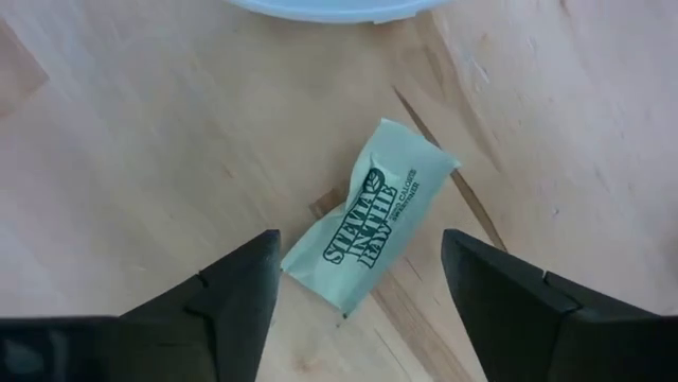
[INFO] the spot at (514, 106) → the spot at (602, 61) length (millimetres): 29
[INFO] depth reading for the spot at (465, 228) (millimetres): 112
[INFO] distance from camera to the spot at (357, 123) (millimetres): 108
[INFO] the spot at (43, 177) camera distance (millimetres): 113
